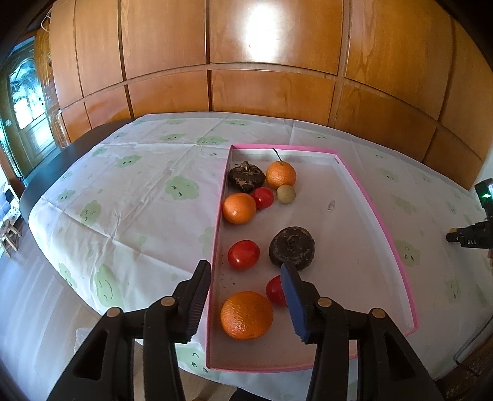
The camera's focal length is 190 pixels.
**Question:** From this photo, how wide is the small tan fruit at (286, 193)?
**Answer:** 24 mm

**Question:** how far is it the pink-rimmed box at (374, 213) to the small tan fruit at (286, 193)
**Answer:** 116 mm

